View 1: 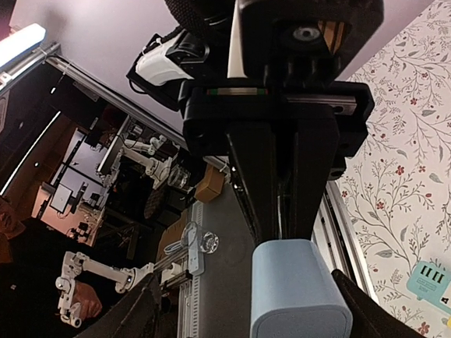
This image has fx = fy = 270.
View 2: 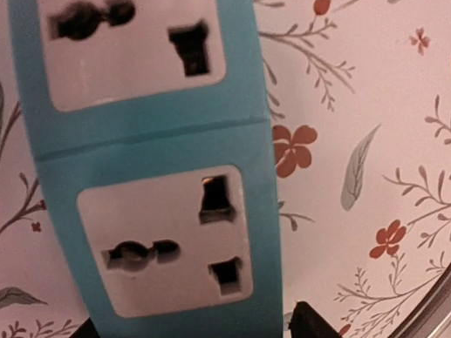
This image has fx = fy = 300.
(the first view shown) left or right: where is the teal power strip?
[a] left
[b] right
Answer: [b]
